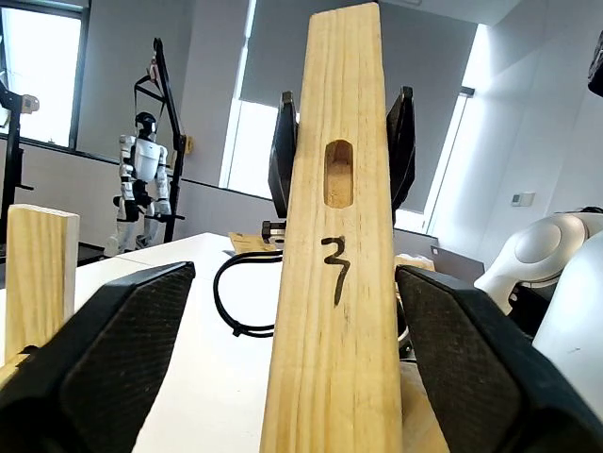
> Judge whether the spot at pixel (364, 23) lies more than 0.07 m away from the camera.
yes
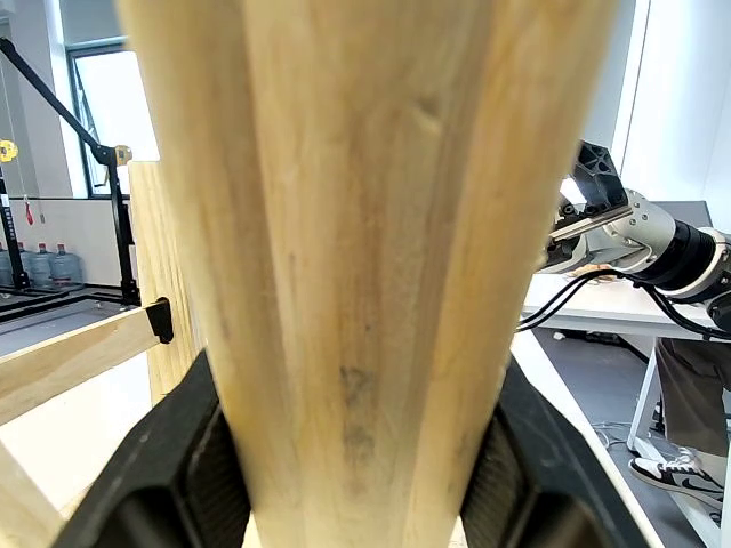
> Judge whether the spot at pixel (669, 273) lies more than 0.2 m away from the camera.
yes
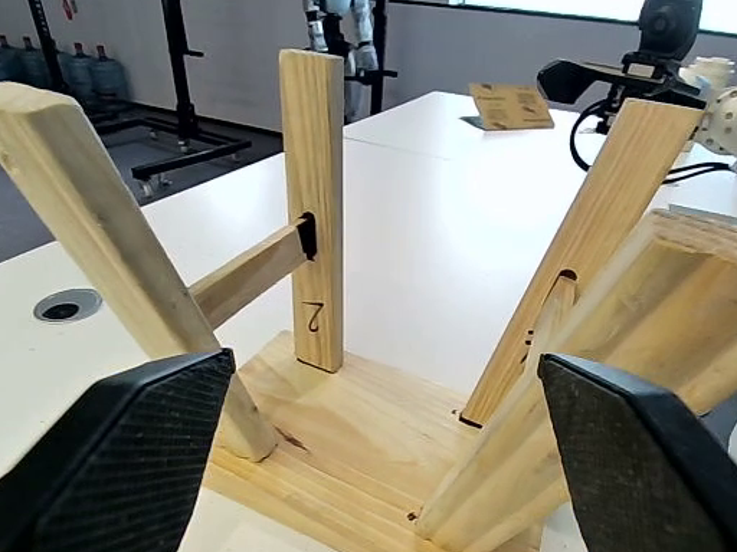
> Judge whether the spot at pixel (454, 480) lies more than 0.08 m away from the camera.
yes
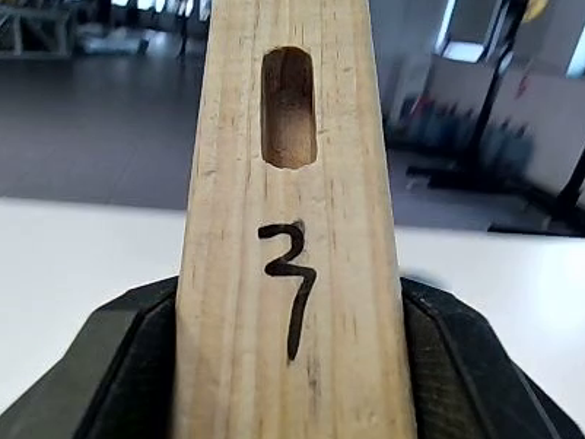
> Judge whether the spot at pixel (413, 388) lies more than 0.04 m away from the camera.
yes
